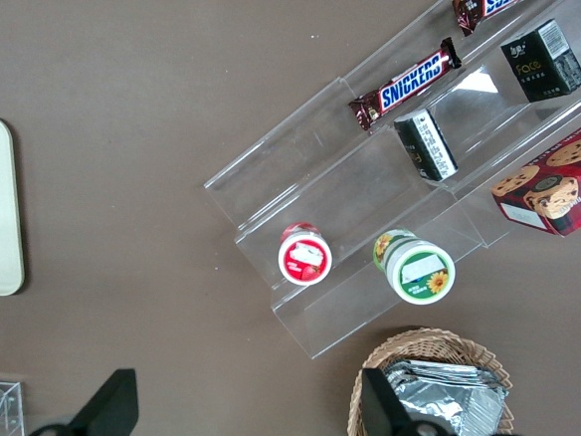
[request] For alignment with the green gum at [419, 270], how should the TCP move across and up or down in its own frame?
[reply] About 13.3 cm to the right and 0.4 cm up.
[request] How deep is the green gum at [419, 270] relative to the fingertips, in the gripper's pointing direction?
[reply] 17.8 cm from the fingertips.
